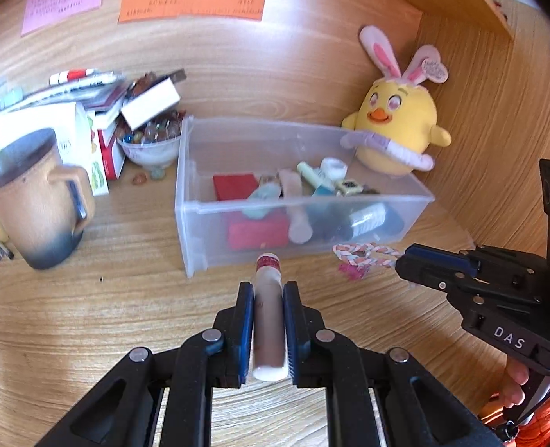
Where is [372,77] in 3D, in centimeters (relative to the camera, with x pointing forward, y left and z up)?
(38.1, -19.3, 28.7)

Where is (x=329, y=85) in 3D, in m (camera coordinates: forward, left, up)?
(0.375, -0.100, 0.251)

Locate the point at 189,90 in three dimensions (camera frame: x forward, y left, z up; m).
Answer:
(0.308, 0.129, 0.202)

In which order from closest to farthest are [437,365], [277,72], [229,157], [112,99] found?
[437,365] < [112,99] < [229,157] < [277,72]

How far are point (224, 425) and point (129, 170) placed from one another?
0.321 meters

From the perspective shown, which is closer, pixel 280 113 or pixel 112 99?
pixel 112 99

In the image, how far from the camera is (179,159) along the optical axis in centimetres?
18.1

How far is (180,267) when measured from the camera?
199 mm

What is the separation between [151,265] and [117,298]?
45mm

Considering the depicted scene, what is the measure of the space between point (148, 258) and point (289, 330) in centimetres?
16.7

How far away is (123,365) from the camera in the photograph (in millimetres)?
56

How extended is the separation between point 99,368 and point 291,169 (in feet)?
1.079

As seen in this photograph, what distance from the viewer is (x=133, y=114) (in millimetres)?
235

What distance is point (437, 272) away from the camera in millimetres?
129

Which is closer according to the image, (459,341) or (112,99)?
(459,341)

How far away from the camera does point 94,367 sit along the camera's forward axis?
0.115 m

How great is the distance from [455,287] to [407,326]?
10.0 cm

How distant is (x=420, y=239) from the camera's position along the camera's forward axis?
0.935 ft

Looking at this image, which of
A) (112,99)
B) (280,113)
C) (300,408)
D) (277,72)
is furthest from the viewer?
(280,113)

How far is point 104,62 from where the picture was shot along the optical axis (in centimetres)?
22.0

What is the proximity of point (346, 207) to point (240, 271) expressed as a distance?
107 millimetres

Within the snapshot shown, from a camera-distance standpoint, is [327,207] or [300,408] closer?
[300,408]

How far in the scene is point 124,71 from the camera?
24.4 cm
